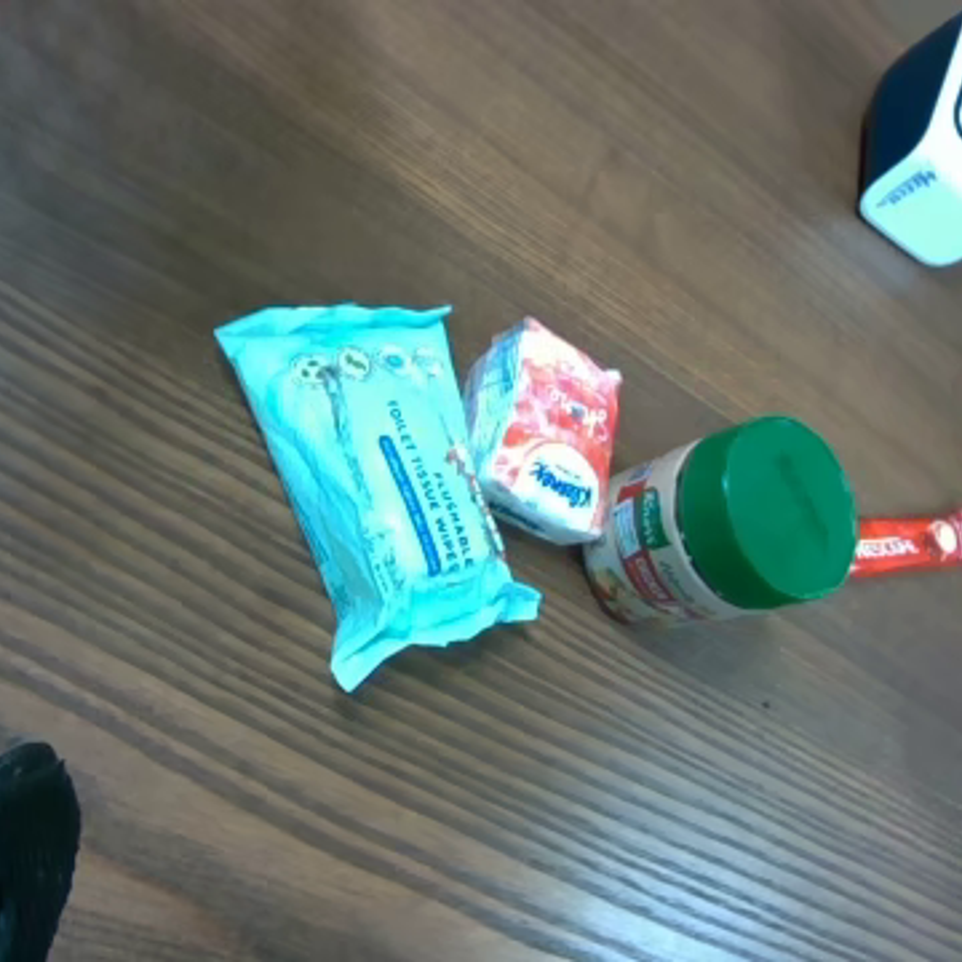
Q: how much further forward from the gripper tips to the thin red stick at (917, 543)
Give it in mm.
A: 328
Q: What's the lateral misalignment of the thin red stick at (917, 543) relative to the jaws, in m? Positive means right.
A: +0.21
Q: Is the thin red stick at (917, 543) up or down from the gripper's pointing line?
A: down
